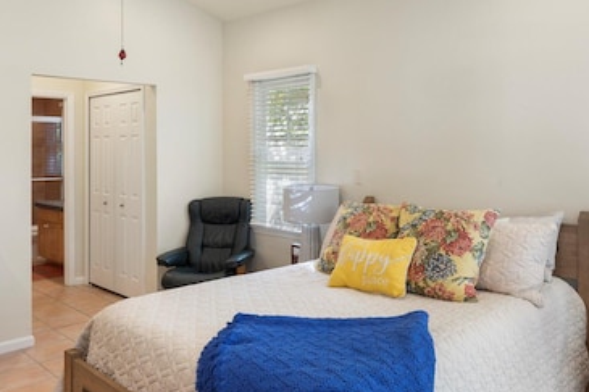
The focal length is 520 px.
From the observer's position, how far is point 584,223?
8.53 ft

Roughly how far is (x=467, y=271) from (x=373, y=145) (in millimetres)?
1485

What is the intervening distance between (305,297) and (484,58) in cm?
180

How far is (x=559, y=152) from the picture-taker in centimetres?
275

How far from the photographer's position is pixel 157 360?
6.52ft

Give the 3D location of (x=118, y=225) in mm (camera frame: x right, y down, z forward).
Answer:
(-1713, 279, 5455)

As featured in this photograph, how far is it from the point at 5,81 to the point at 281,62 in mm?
2025

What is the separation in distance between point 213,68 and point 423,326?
12.7 ft

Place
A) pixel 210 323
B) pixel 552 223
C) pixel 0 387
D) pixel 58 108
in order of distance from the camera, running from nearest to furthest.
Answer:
pixel 210 323 < pixel 552 223 < pixel 0 387 < pixel 58 108

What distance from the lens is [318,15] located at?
410 cm

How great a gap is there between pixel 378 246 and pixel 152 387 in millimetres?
1283

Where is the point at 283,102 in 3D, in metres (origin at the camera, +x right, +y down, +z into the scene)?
(-0.08, -0.81, 4.48)

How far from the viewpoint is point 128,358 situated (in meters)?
2.14

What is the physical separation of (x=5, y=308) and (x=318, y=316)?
2.87 m

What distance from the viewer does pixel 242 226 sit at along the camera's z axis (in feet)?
15.6

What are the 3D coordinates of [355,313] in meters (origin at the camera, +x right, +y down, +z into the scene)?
(0.28, 0.52, 2.32)

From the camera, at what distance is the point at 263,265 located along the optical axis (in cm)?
479

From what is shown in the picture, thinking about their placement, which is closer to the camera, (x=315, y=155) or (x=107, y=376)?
(x=107, y=376)

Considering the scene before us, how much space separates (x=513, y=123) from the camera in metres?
2.94

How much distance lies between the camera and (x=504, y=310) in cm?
223

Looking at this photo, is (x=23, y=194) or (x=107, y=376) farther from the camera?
(x=23, y=194)

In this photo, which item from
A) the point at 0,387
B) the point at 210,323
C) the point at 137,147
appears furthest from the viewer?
the point at 137,147
